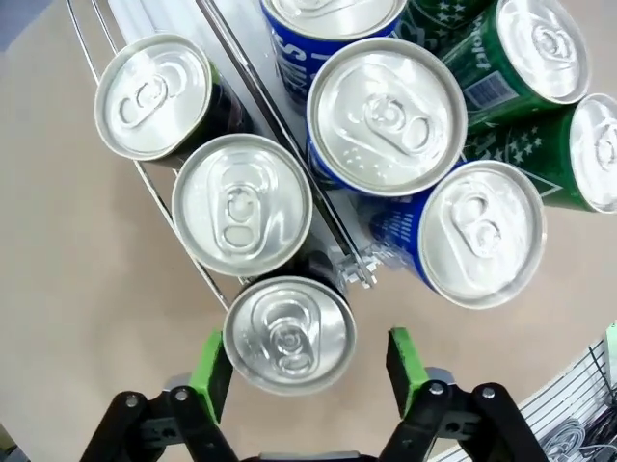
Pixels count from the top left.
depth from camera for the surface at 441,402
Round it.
0.09 metres
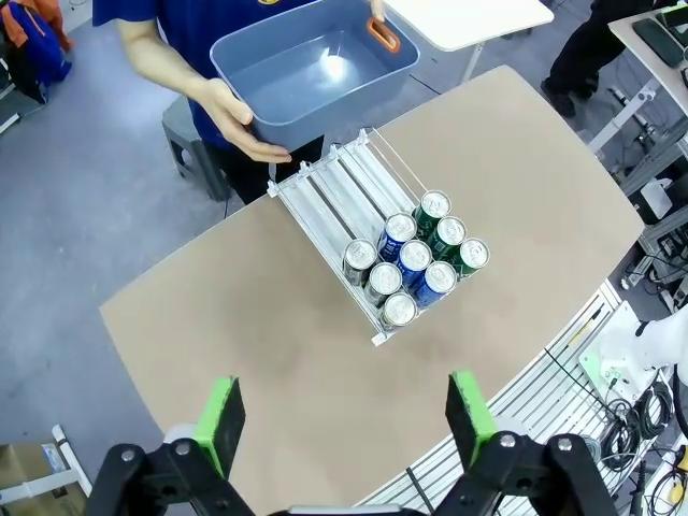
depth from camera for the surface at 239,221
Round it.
0.75 metres
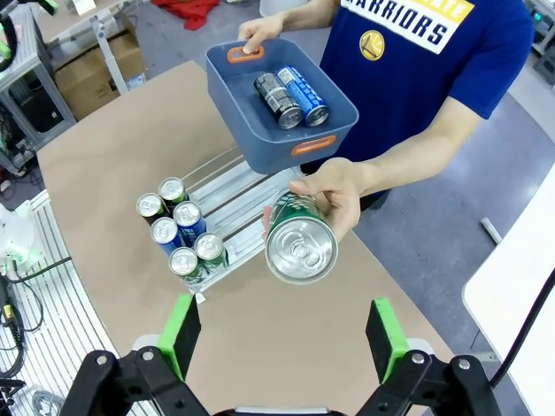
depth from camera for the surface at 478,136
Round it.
2.08 metres
